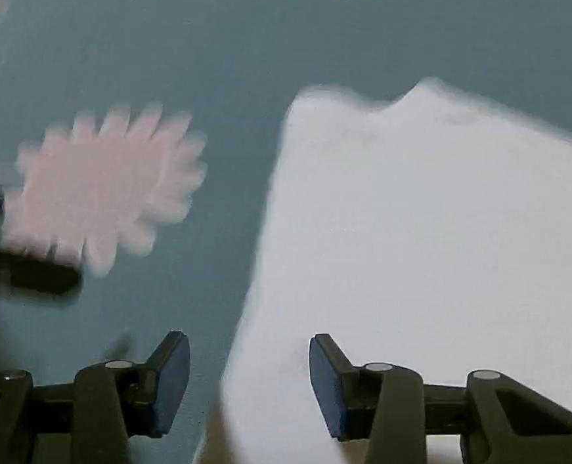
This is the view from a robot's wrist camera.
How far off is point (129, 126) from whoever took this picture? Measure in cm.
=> Around 30.0 centimetres.
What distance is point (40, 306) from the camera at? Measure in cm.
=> It's roughly 22.5 centimetres from the lens.
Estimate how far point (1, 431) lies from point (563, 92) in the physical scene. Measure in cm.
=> Roughly 34.4 centimetres in a straight line.
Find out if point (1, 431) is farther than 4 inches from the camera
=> no
